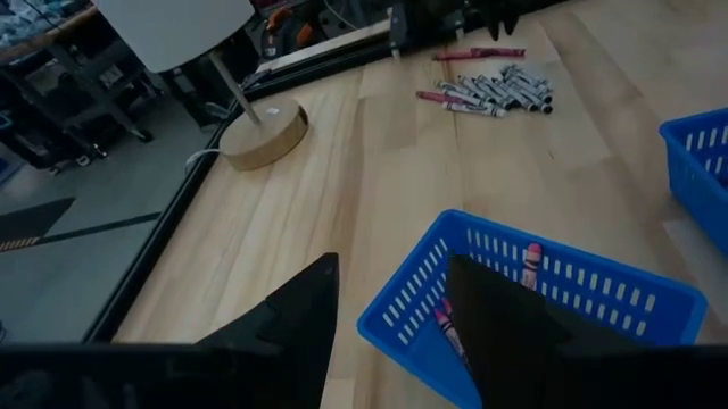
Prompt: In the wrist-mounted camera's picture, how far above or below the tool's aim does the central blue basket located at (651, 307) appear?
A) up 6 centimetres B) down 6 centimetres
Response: B)

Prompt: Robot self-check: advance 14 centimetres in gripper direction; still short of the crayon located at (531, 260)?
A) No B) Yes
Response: A)

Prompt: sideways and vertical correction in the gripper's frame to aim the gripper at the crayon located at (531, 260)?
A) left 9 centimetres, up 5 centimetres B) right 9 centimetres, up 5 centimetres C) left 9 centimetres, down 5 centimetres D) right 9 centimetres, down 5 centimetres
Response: D)

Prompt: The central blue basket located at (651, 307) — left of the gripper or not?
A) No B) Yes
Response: A)

